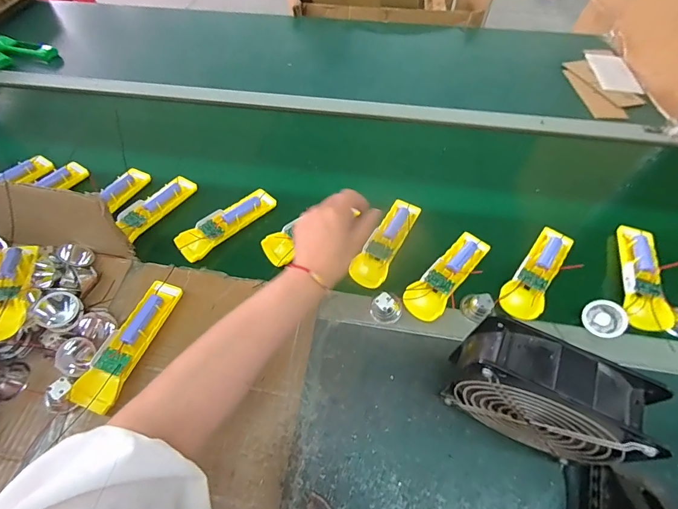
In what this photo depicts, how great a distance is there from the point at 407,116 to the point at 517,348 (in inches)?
21.63

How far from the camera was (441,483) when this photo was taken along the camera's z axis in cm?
38.6

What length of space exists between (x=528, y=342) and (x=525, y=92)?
614 millimetres

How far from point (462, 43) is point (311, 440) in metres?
0.905

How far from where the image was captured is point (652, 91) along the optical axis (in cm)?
72.7

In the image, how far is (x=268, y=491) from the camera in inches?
14.30

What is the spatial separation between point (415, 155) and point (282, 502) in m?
0.721

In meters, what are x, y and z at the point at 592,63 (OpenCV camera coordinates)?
(0.543, -0.413, 0.801)

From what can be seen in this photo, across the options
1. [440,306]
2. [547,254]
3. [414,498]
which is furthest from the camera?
[547,254]

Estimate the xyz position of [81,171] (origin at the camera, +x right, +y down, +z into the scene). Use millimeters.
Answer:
(-424, -137, 568)

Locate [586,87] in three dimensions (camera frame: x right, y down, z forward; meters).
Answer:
(0.496, -0.339, 0.751)

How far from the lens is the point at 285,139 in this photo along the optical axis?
2.553 ft

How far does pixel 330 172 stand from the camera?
0.852 meters

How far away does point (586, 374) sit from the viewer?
0.313 m

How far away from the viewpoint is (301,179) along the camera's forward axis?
0.834m

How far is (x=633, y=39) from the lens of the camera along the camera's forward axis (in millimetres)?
778

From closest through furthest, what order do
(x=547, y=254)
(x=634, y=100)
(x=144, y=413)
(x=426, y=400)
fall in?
(x=144, y=413) < (x=426, y=400) < (x=547, y=254) < (x=634, y=100)

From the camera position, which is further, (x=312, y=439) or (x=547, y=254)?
(x=547, y=254)

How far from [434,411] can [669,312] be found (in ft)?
1.041

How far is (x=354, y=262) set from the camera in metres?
0.516

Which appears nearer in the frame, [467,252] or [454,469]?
[454,469]

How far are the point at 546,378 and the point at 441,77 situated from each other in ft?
2.251
